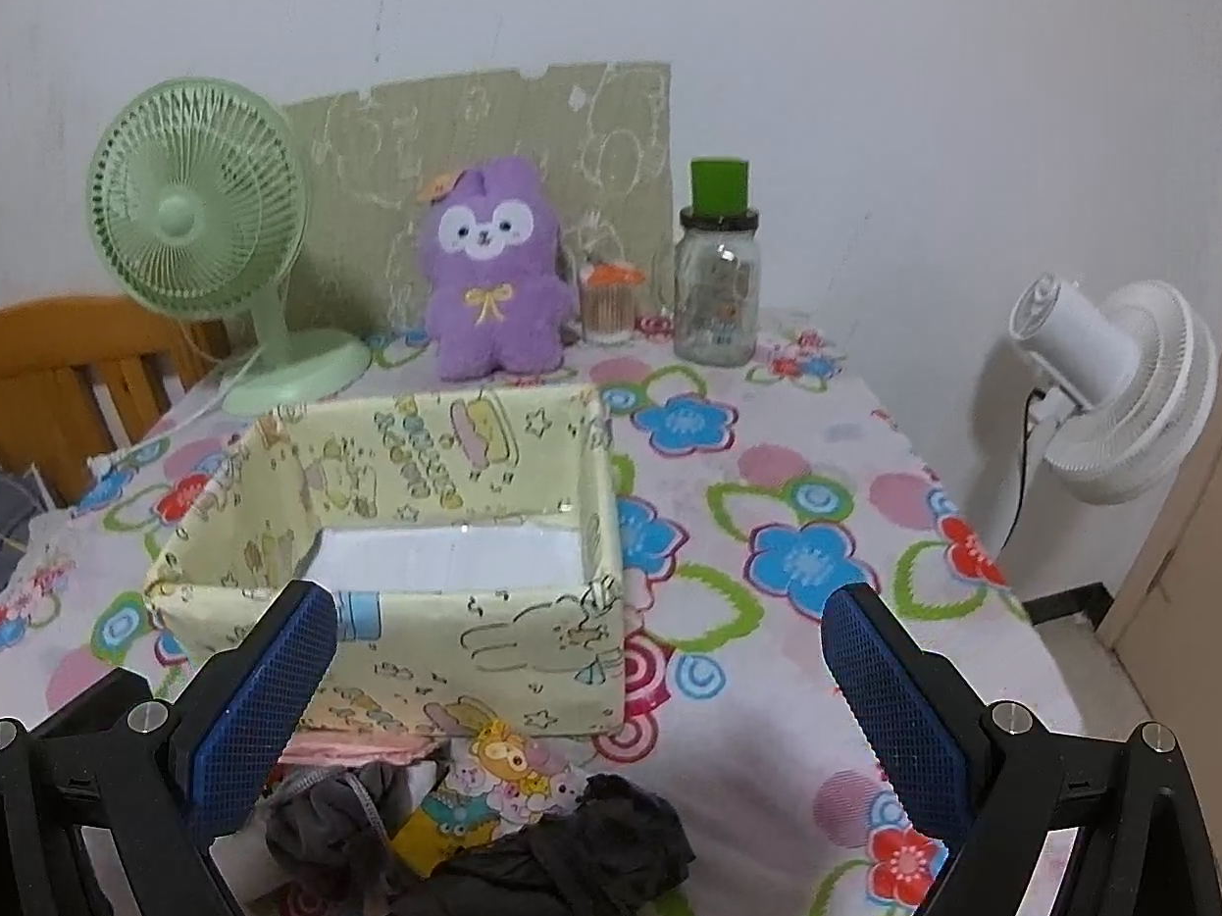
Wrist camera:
**Question:** What gripper opening do I need for the purple plush bunny in centimeters? A rough figure will do.
**Answer:** 12 centimetres

**Question:** Which object has the greater depth, the black cloth at column 563, row 886 or the purple plush bunny?
**Answer:** the purple plush bunny

**Question:** What's the distance between the purple plush bunny at column 497, row 310 and the black cloth at column 563, row 886 in centimeters? A rough figure will do.
**Answer:** 46 centimetres

